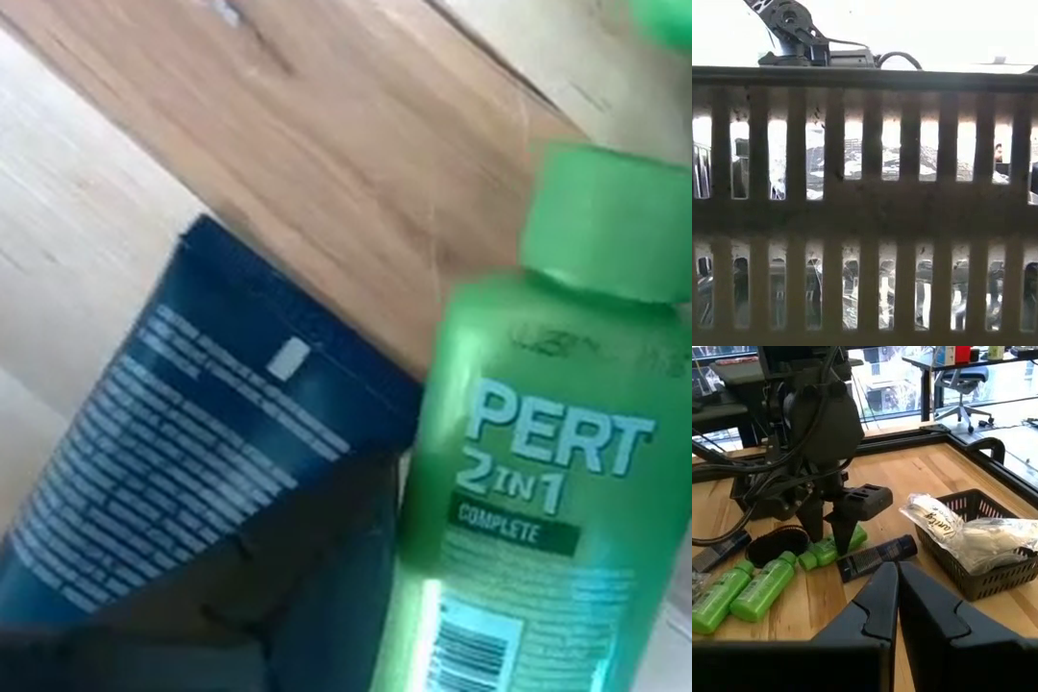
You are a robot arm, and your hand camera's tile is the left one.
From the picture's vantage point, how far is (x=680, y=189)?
8.3 cm

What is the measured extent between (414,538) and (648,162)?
54 mm

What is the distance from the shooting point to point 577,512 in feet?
0.29

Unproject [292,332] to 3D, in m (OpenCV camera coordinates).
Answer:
(-0.008, -0.002, 0.119)

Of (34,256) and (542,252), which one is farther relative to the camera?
(34,256)

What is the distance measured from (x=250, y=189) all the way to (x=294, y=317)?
2.0 cm

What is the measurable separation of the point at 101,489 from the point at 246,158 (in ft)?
0.18

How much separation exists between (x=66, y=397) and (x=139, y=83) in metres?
0.05

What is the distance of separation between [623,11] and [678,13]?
2.2 cm

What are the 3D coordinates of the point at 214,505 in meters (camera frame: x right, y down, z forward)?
(-0.019, 0.024, 0.120)

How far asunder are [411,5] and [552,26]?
0.064ft

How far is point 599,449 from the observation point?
8.6cm

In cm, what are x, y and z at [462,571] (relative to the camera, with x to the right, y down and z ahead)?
(1.5, 2.8, 9.3)

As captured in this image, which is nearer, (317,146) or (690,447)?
(690,447)

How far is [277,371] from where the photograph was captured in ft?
0.39

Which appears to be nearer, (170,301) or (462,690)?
(462,690)

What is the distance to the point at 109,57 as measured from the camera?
0.12m

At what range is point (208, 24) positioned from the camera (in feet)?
0.37

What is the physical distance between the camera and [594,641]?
9.2 cm

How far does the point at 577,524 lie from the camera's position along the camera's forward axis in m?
0.09

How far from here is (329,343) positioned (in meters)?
0.12
